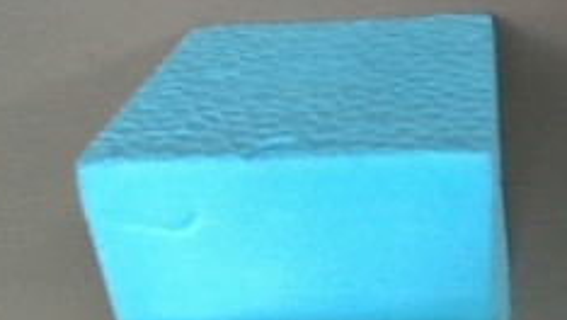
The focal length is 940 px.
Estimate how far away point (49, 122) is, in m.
0.206
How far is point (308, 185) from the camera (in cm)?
13.5
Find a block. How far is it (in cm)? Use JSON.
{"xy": [294, 190], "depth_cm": 13.5}
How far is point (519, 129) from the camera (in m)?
0.192
